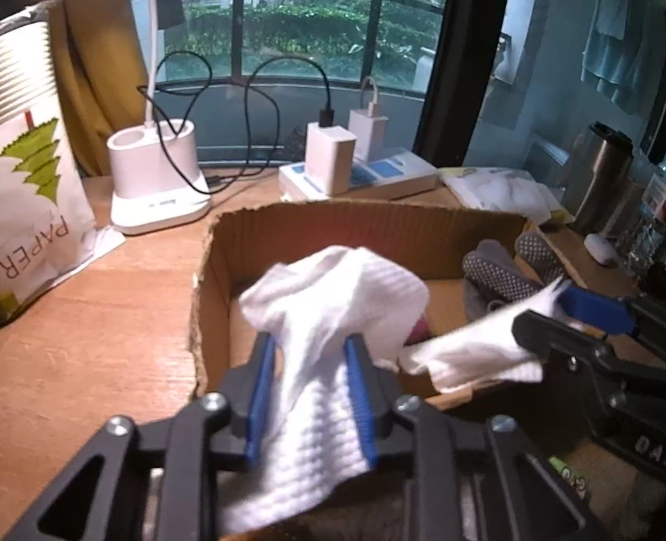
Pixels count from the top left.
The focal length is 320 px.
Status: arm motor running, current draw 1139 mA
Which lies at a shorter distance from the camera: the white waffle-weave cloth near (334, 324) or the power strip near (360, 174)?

The nearer one is the white waffle-weave cloth.

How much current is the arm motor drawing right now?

The arm motor is drawing 1139 mA.

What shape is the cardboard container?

It is roughly rectangular.

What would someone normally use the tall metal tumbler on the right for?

It is normally used for holding drinks.

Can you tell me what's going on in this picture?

A black gripper with blue pads is holding a white textured cloth over an open cardboard box on a wooden surface, with chargers, cables and a window behind it.

